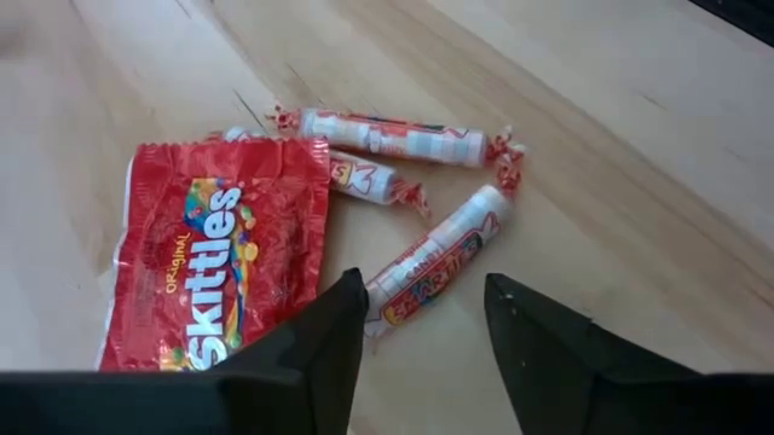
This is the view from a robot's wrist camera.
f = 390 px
Query: Scanning the photo from the right edge inward, does the red packet @ column 219, row 251 show up earlier than the candy @ column 367, row 133?
[A] no
[B] yes
Result: [A] no
Query: If the picture were rotated 90 degrees clockwise, would the candy @ column 367, row 133 appear below or above the red packet @ column 219, row 251?
[A] above
[B] below
Result: [B] below
